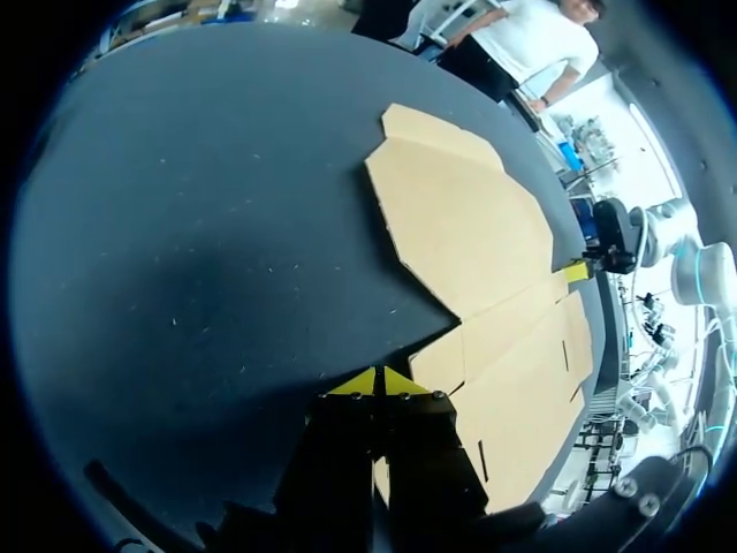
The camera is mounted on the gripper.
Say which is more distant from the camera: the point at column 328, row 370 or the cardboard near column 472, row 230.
The cardboard near column 472, row 230, by depth.
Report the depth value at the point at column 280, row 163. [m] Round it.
Close to 0.11 m.
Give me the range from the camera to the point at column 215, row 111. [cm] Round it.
10 cm or so.
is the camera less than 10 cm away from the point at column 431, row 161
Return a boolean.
False
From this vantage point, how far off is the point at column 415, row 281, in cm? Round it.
Roughly 13 cm.
